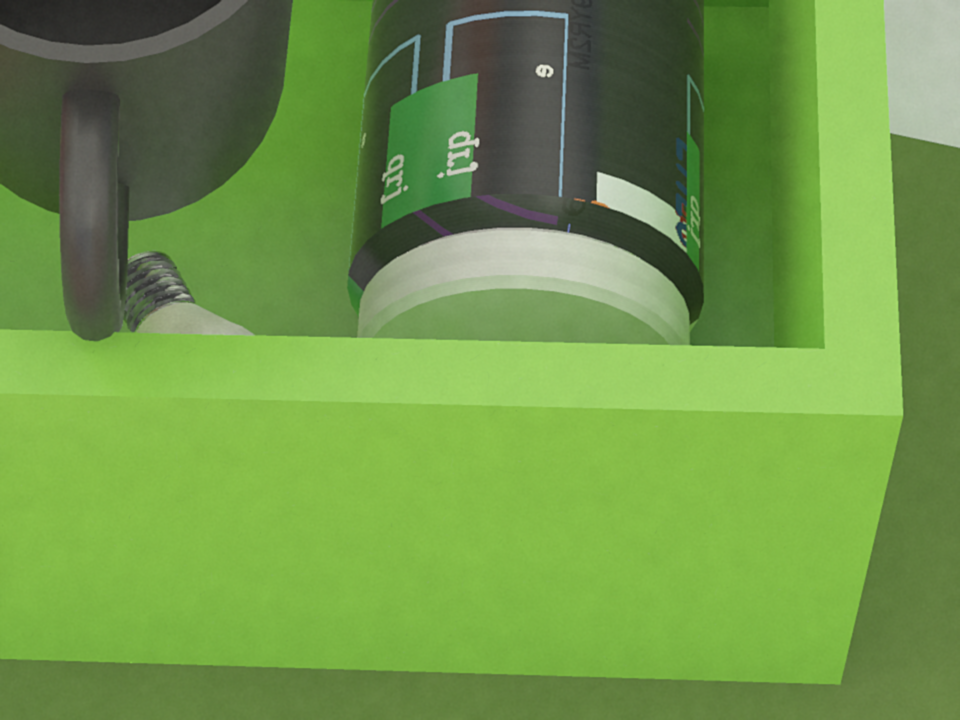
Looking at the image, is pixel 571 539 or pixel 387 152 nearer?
pixel 571 539

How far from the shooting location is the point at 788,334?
536 mm

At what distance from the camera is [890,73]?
62.7cm

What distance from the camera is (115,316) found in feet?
1.454

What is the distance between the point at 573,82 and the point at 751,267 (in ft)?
0.291

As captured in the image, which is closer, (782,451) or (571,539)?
(782,451)

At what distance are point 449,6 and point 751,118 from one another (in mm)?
106

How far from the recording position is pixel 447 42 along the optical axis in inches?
21.14

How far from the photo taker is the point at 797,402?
17.30 inches

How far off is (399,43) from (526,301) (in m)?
0.076

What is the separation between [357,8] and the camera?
638 mm

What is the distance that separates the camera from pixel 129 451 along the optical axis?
1.518 feet

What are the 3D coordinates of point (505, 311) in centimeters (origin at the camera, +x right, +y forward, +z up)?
(0.5, 51.3, 1.0)

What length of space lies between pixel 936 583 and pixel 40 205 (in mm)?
214

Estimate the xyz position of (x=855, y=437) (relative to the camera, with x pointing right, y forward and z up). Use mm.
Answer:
(68, 445, -14)

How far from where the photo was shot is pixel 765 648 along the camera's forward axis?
1.726ft

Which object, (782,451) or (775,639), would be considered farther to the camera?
(775,639)
